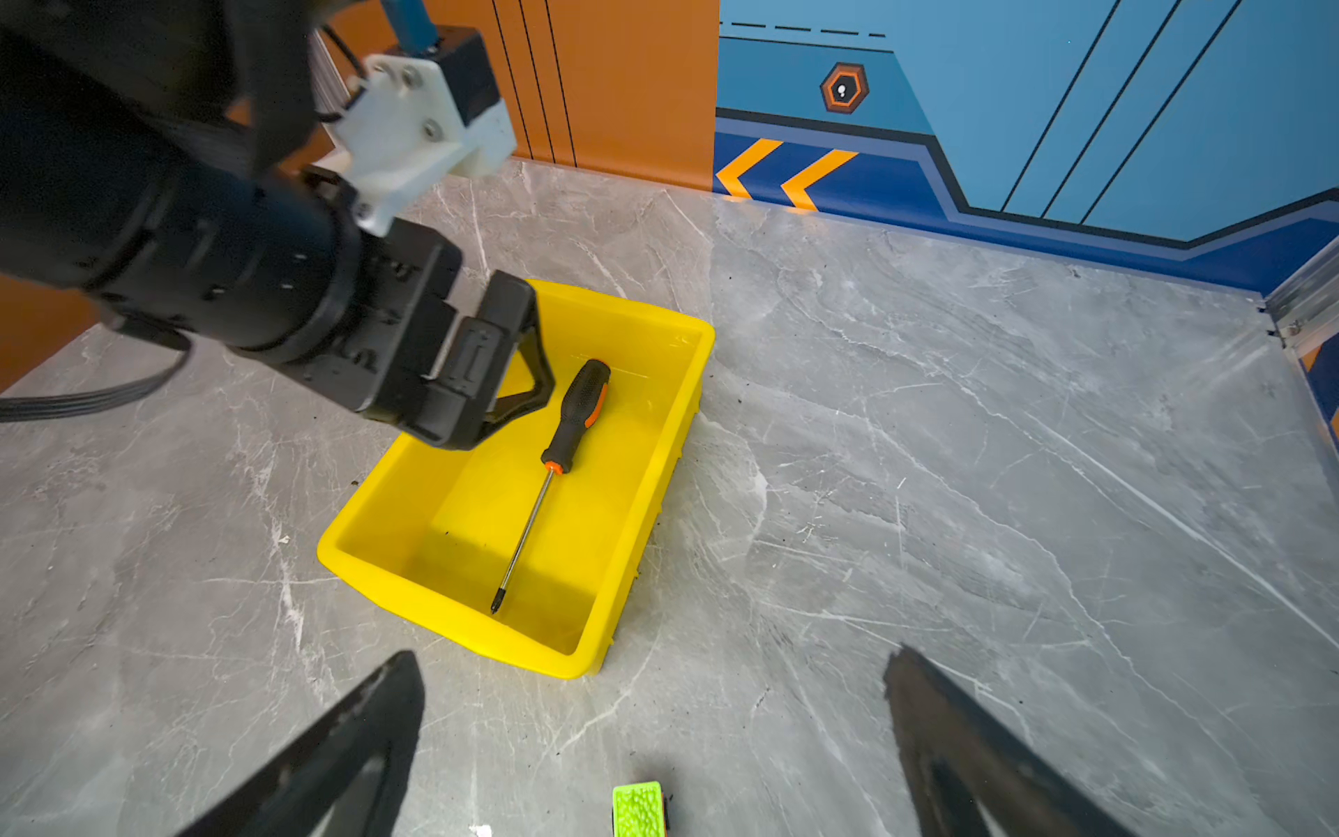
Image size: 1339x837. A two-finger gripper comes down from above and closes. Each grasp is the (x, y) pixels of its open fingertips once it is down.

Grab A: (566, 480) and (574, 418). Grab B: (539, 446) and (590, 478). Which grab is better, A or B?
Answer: B

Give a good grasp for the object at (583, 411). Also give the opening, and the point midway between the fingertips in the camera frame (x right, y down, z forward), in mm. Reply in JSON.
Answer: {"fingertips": [[548, 427], [601, 442]], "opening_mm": 49, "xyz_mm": [-66, 24, 388]}

